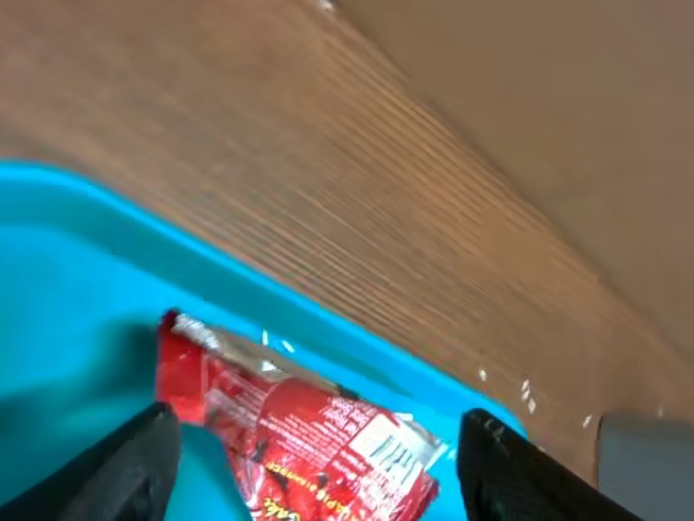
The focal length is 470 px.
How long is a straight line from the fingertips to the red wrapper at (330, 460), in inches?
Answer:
1.7 in.
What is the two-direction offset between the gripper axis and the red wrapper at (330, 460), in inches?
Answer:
Right: 0.1 in, down: 1.4 in.
